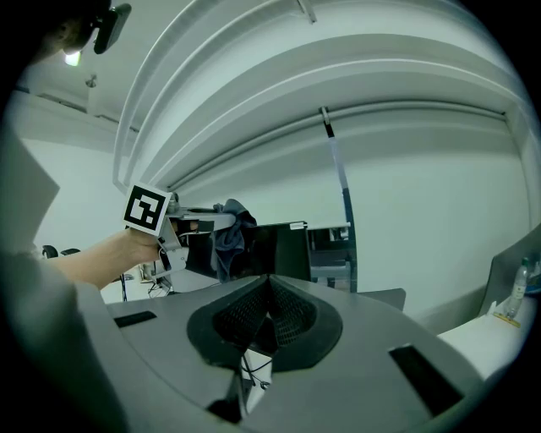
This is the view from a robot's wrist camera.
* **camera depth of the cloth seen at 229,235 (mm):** 239
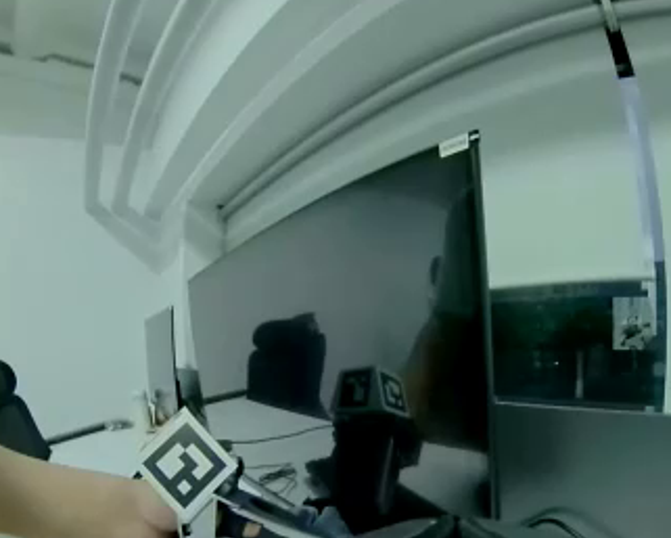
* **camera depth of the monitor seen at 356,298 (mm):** 268
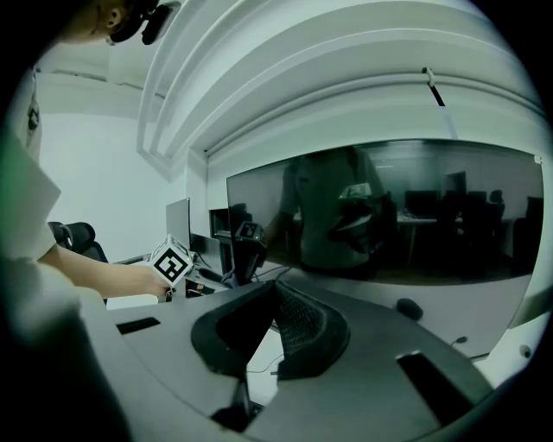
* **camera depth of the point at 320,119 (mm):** 558
